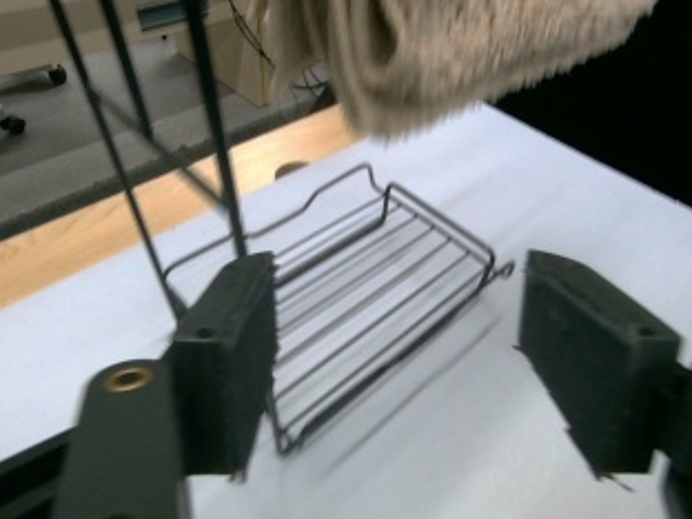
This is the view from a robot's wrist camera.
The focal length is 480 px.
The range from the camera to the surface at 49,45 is 1.184m.
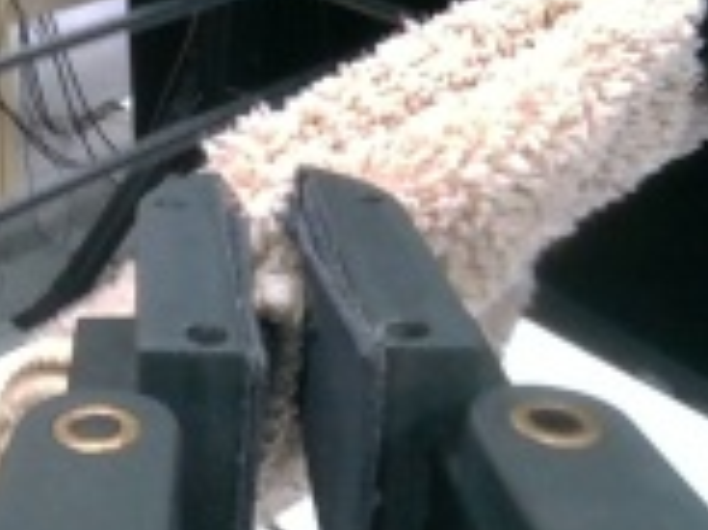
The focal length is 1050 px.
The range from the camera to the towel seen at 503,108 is 0.152m.
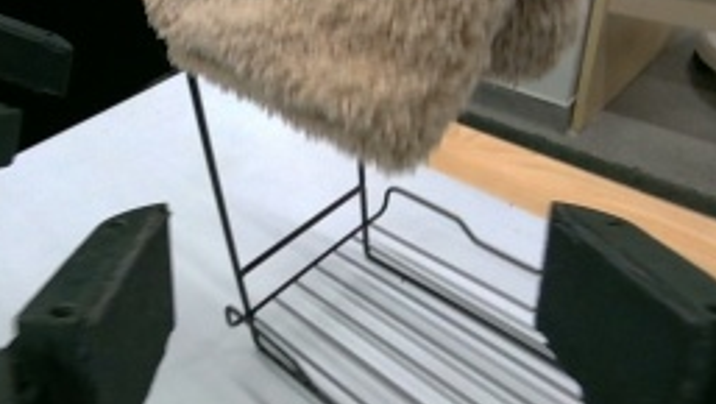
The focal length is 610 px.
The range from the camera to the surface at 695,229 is 0.467m.
